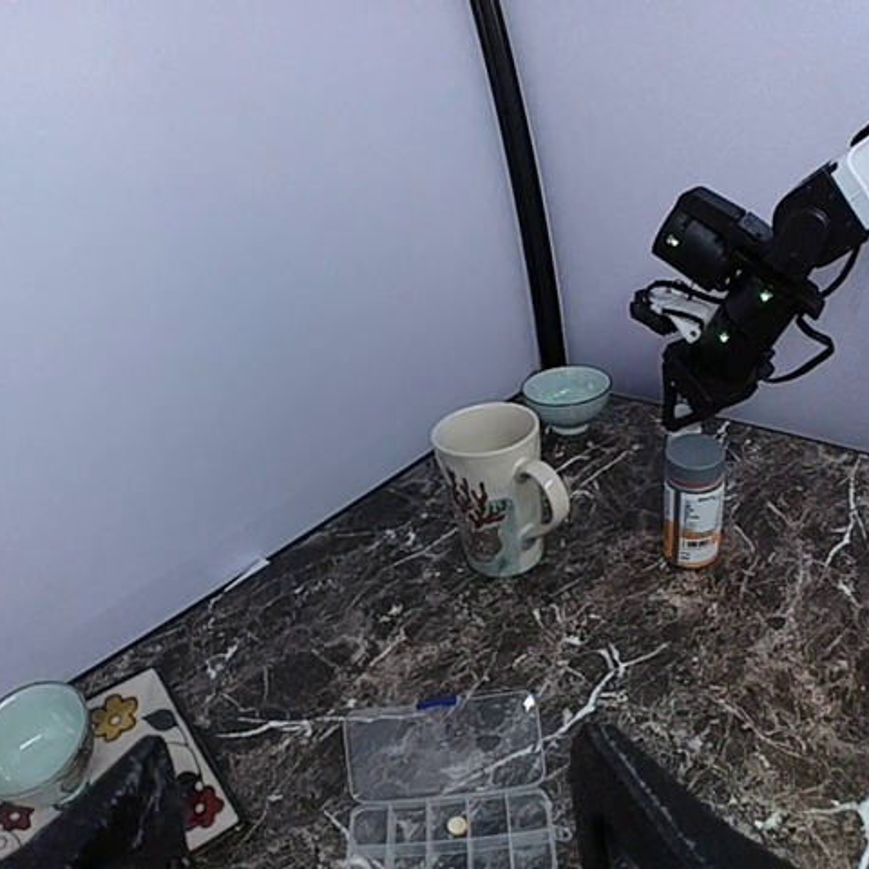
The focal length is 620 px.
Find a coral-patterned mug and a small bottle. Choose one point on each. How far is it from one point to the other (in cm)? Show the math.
Coral-patterned mug: at (493, 466), depth ~ 48.3 cm
Small bottle: at (694, 457), depth ~ 44.7 cm
Difference in the image plane ~ 16.1 cm
Depth difference = 48.3 - 44.7 = 3.6 cm
Total distance = sqrt(difference in the image plane**2 + depth difference**2) = sqrt(16.1**2 + 3.6**2) = 16.5 cm
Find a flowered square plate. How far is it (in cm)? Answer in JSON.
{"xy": [138, 706], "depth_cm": 48.5}
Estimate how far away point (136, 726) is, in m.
0.47
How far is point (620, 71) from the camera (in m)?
0.64
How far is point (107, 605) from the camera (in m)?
0.58
